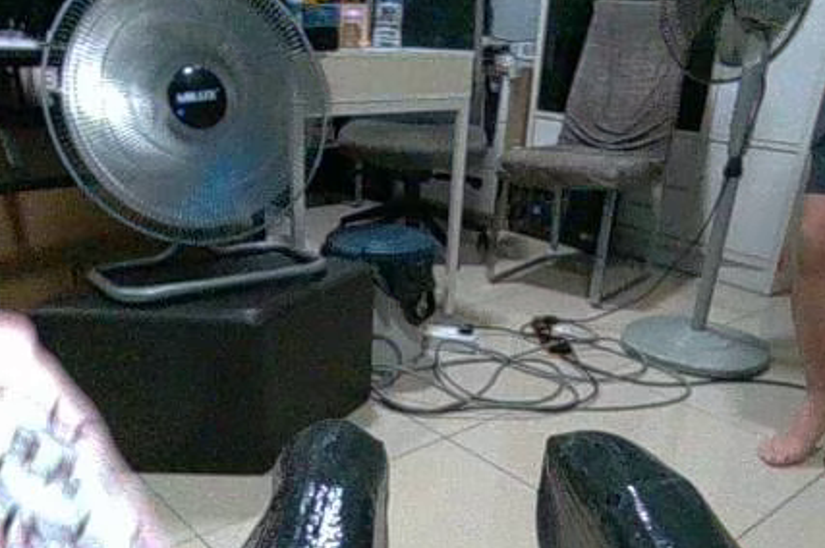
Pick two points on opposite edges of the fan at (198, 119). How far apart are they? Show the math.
True size ≈ 42.1 cm
Edges: (57, 146), (326, 95)
Size in the image = sqrt((326 - 57)^2 + (146 - 95)^2) = 274 px
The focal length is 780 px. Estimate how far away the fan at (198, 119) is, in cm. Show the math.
Depth = focal length * true size / size in the image = 780 * 42.1 / 274 = 119.8 cm
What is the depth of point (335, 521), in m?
0.071
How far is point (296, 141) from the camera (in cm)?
125.4
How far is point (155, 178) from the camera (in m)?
1.182
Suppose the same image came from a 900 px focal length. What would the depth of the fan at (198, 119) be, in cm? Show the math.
Depth = focal length * true size / size in the image = 900 * 42.1 / 274 = 138.3 cm
